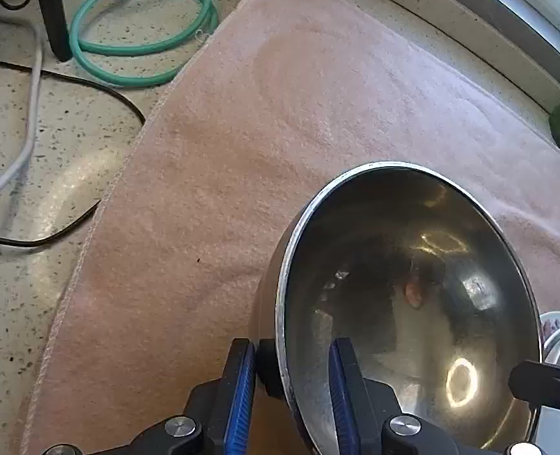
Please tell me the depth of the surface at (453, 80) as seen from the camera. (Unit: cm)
33.9
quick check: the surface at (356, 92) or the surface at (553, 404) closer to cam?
surface at (553, 404)
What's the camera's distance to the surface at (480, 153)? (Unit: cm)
30.2
